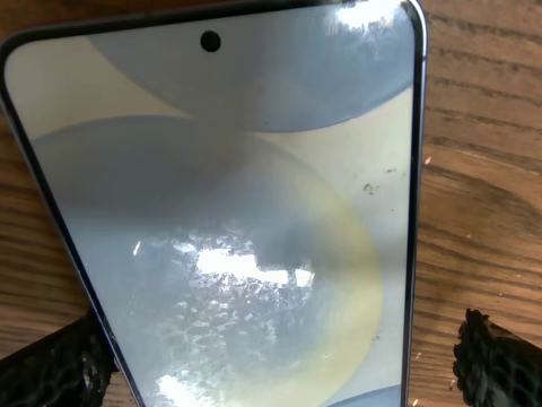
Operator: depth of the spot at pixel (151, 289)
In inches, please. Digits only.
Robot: 3.4
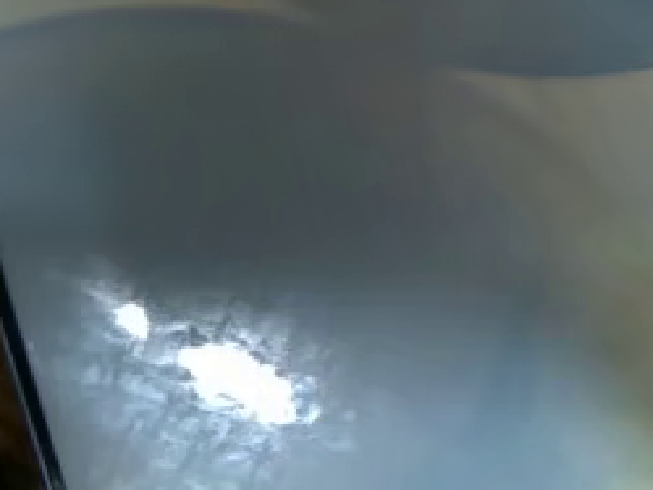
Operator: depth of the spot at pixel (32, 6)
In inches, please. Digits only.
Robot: 2.7
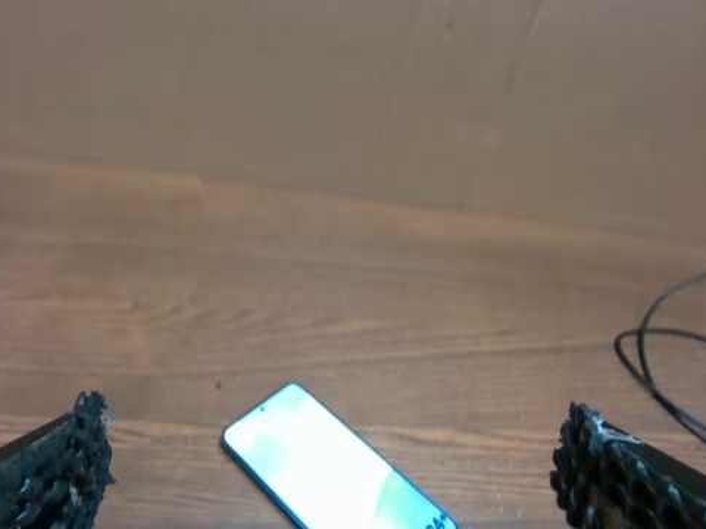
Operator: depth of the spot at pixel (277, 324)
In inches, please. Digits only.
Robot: 17.2
